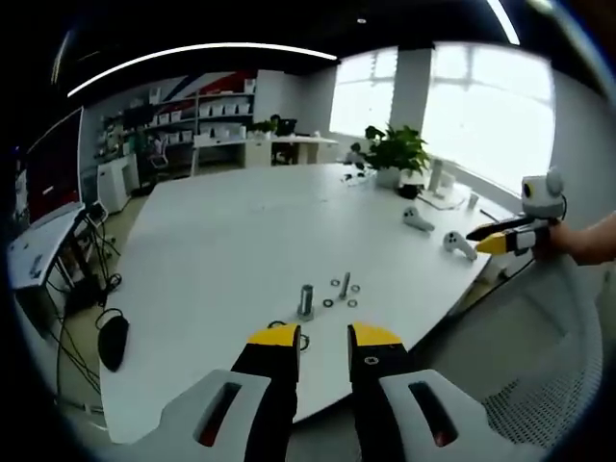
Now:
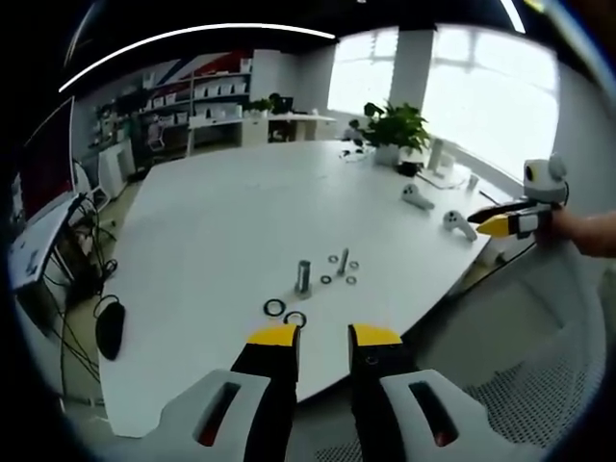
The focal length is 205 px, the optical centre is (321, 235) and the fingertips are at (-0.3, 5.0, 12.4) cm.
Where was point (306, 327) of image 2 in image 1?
[309, 348]
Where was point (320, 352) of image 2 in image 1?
[322, 371]
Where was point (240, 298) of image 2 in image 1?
[243, 319]
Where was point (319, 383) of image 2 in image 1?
[321, 400]
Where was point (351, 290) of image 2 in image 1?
[353, 312]
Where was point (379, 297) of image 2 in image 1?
[380, 319]
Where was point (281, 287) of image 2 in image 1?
[284, 309]
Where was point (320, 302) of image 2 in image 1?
[323, 324]
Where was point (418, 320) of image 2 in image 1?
[419, 340]
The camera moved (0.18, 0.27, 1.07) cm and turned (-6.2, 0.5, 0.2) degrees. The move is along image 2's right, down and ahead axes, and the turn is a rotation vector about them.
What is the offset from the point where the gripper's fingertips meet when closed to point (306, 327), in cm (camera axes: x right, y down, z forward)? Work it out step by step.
In image 1: (309, 348)
Lens distortion: too large to triangulate
Estimated depth ≈ 28.2 cm
Right of the camera ≈ -2.2 cm
Down from the camera ≈ 13.8 cm
Offset = (right, down, depth) - fingertips = (-2.2, 13.8, 28.2) - (-0.3, 5.0, 12.4) = (-1.9, 8.8, 15.8) cm
Is that point where the fingertips would close? no
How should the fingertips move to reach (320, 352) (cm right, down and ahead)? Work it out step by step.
In image 1: (322, 371)
Lens distortion: too large to triangulate
Estimated depth ≈ 25.1 cm
Right of the camera ≈ -0.2 cm
Down from the camera ≈ 16.4 cm
Offset = (right, down, depth) - fingertips = (-0.2, 16.4, 25.1) - (-0.3, 5.0, 12.4) = (0.1, 11.4, 12.7) cm
Is that point where the fingertips would close? no
